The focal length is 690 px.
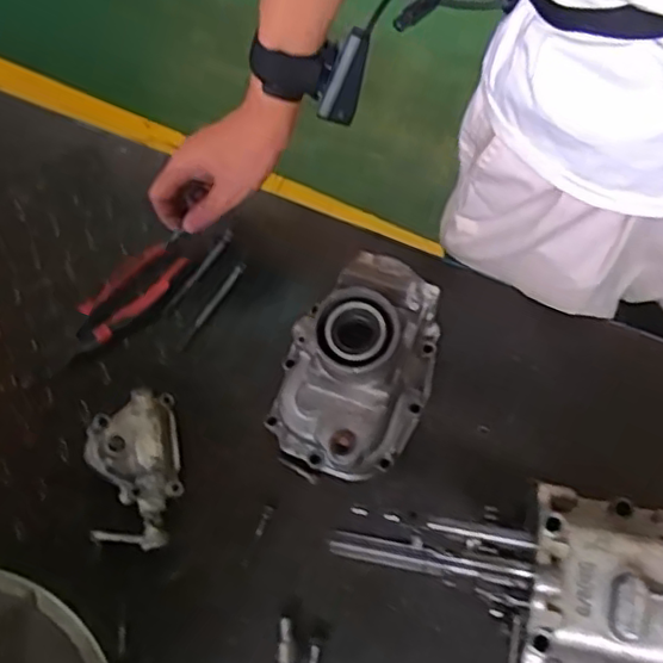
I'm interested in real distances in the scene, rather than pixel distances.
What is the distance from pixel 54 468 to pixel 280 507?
0.707ft

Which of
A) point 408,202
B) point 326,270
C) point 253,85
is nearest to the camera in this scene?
point 253,85

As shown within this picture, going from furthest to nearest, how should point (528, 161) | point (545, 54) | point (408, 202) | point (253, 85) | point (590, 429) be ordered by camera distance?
point (408, 202) → point (590, 429) → point (253, 85) → point (528, 161) → point (545, 54)

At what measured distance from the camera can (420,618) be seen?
0.59 meters

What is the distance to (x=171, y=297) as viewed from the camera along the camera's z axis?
2.191ft

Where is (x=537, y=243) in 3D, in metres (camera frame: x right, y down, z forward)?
(0.157, -0.067, 0.530)

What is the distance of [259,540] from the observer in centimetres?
60.0

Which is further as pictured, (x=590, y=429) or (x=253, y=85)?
(x=590, y=429)

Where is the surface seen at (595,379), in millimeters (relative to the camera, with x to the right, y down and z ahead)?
(233, 43, 610)

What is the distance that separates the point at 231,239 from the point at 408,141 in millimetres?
902

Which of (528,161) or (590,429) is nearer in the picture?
(528,161)

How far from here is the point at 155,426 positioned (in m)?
0.60

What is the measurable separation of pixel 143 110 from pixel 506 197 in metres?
1.47

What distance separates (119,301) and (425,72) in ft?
3.42

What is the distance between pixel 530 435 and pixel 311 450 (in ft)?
0.63

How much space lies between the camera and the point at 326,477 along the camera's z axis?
0.63 m

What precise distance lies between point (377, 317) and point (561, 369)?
0.21 meters

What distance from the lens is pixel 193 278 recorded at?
0.67 m

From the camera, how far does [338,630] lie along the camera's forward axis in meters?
0.59

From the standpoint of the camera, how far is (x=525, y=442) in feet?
2.00

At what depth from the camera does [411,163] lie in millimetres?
1486

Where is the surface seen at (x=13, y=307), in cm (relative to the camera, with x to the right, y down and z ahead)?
(-31.5, -2.4, 68.6)
